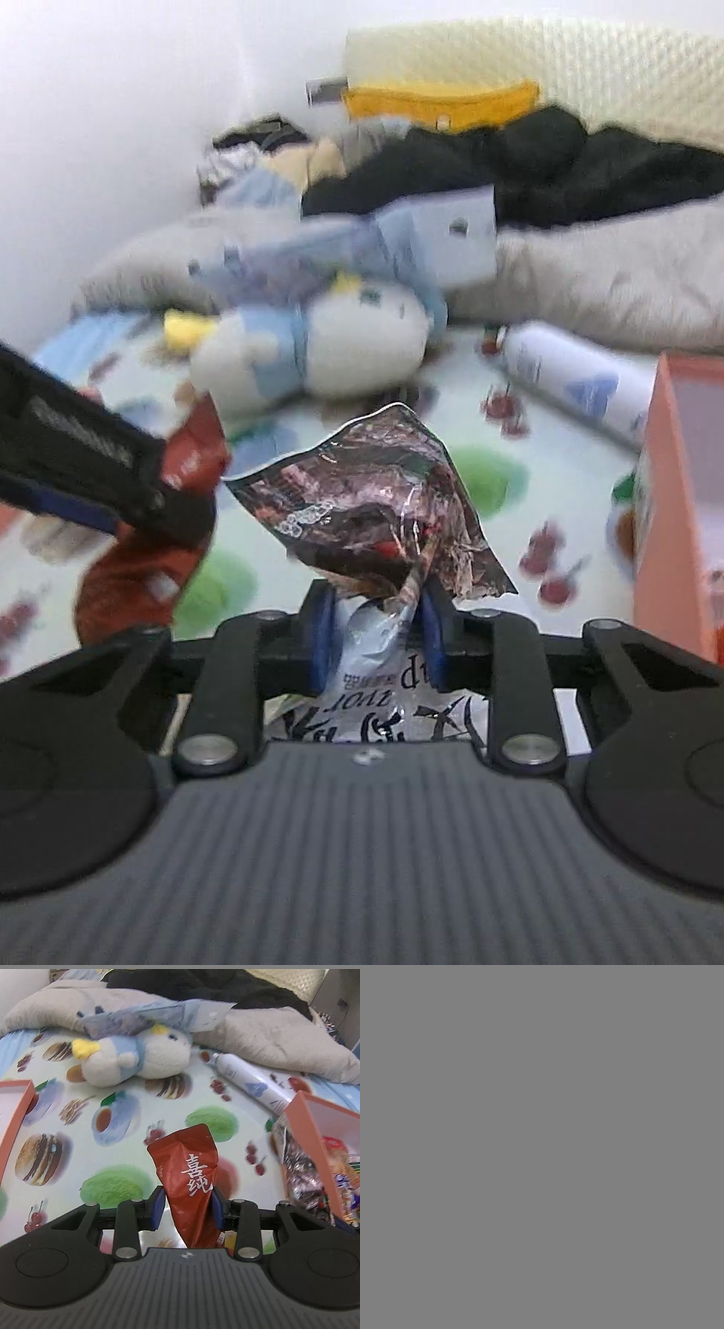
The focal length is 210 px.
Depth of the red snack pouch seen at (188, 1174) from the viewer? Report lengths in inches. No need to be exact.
6

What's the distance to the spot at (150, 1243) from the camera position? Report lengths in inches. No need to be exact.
10

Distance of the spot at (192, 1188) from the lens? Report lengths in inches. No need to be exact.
6

